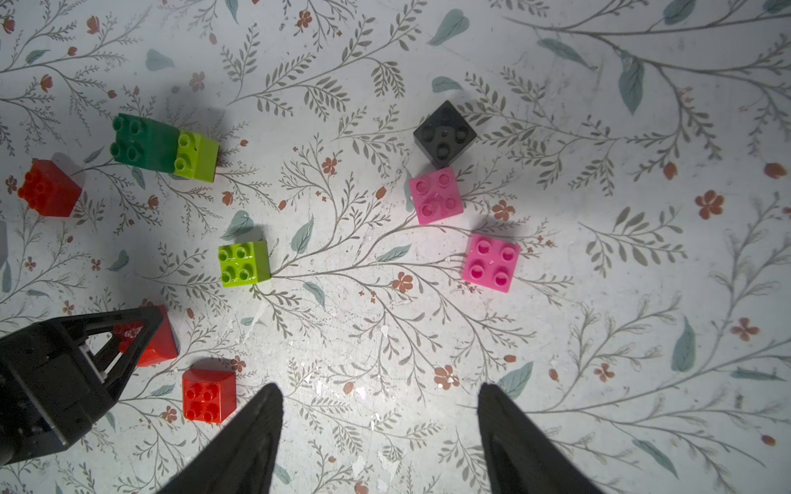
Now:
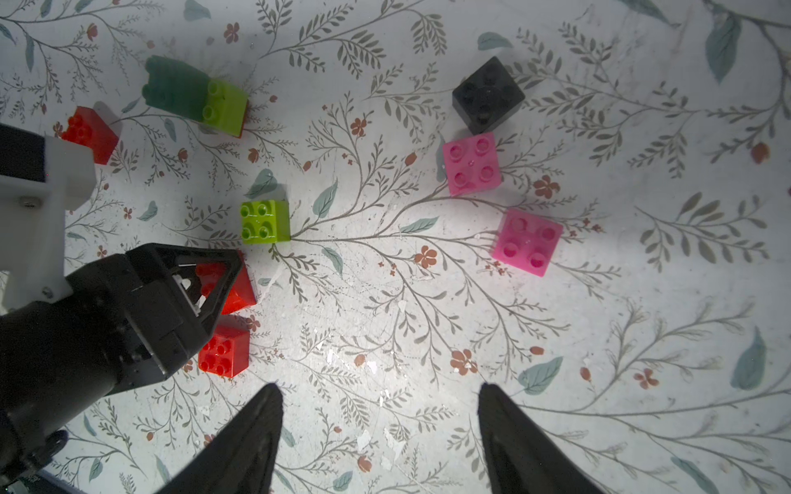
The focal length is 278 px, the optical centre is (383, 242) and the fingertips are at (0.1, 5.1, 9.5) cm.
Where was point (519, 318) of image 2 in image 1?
[491, 330]
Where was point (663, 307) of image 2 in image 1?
[611, 308]
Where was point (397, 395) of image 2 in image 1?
[387, 417]
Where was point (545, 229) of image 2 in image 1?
[505, 250]
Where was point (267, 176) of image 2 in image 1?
[242, 217]
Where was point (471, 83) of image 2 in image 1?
[429, 125]
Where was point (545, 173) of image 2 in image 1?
[501, 198]
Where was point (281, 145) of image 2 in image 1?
[255, 186]
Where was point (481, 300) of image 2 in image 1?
[457, 317]
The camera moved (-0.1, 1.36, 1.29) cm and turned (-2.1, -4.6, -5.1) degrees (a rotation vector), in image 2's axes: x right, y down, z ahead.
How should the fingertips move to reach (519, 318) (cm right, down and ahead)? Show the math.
Match in image 1: (491, 330)
Lens distortion: small
With the camera's turn undone = (491, 330) rotated by (2.1, 4.6, 5.1) degrees = (508, 332)
Disparity in y = 332 - 318 = 14 px
Pixels from centre = 332 - 242 = 90 px
Depth = (focal length × move down - pixels from centre × move ahead) / disparity = (278 × 1.36 - 90 × 1.29) / 14 = (378.08 - 116.1) / 14 = 261.98 / 14 = 18.7 cm
Right of the camera ≈ 9.2 cm
Down from the camera ≈ 4.8 cm
Offset = (right, down, depth) - fingertips = (9.2, 4.8, 18.7) - (0.1, 5.1, 9.5) = (9.1, -0.3, 9.2) cm
Between the fingers? no
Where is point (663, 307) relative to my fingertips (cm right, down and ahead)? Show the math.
Match in image 1: (611, 308)
Lens distortion: small
With the camera's turn undone = (611, 308) rotated by (2.1, 4.6, 5.1) degrees = (641, 324)
Disparity in x = 641 - 663 = -22 px
Pixels from centre = 641 - 383 = 258 px
Depth = (focal length × move right - pixels from centre × move ahead) / disparity = (278 × (-0.1) - 258 × 1.29) / (-22) = (-27.8 - 332.82) / (-22) = -360.62 / (-22) = 16.4 cm
Right of the camera ≈ 16.7 cm
Down from the camera ≈ 3.6 cm
Offset = (right, down, depth) - fingertips = (16.7, 3.6, 16.4) - (0.1, 5.1, 9.5) = (16.6, -1.5, 6.9) cm
Between the fingers? no
